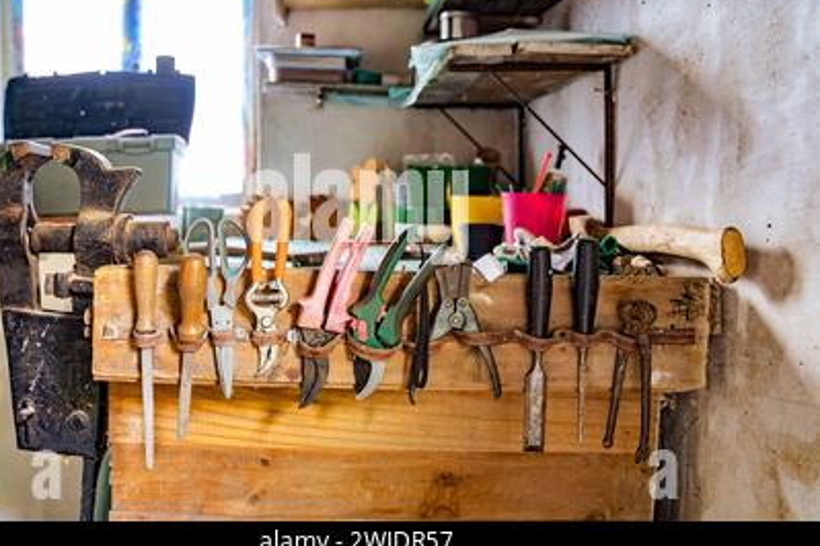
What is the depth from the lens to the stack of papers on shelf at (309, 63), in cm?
210.2
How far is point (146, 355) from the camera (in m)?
0.790
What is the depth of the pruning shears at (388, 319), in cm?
80.4
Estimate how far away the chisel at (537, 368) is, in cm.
82.0
